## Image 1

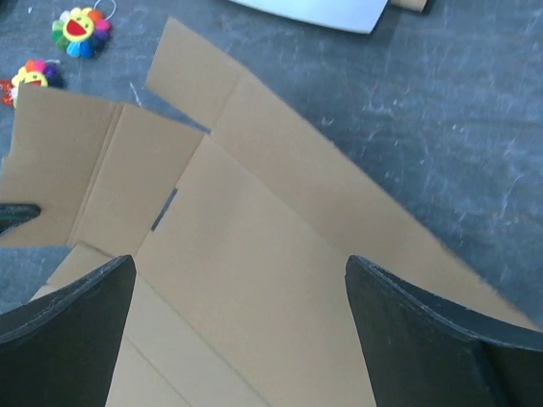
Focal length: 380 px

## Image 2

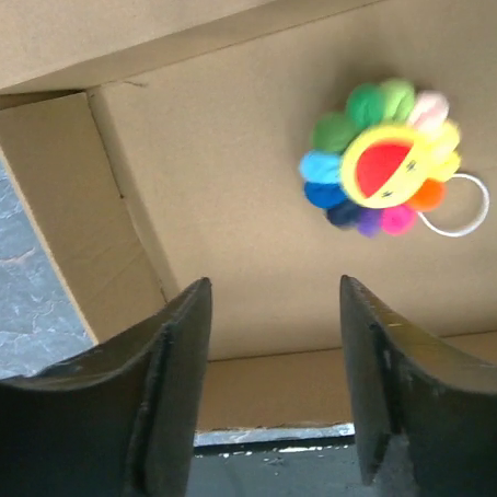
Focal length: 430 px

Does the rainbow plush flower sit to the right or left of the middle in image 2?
Right
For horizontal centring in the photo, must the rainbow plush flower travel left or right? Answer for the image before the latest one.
Right
